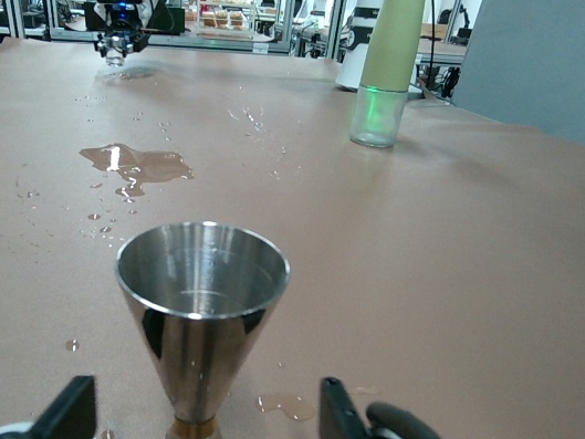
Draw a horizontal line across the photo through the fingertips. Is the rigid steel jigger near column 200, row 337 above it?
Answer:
Yes.
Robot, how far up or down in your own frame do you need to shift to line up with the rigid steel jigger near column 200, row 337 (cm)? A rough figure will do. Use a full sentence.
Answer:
For the arm to point straight at the rigid steel jigger near column 200, row 337, its up/down shift in the gripper's own frame is 4 cm up.
